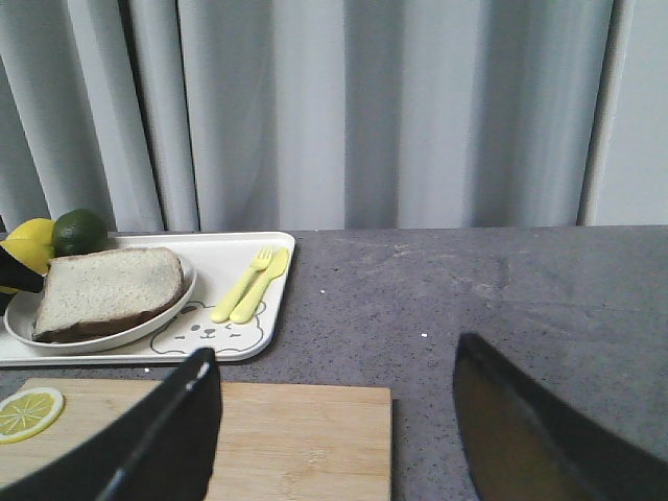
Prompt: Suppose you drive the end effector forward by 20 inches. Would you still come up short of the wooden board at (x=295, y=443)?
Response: No

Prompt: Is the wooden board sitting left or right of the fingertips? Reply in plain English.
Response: In the photo, the wooden board is found to the left of the gripper.

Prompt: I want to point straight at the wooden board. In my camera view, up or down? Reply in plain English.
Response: To face the wooden board head-on, the arm should shift in its camera frame down.

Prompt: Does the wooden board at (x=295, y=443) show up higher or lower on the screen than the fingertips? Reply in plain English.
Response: In the picture, the wooden board at (x=295, y=443) appears lower than the fingertips.

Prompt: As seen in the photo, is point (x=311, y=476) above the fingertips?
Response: No.

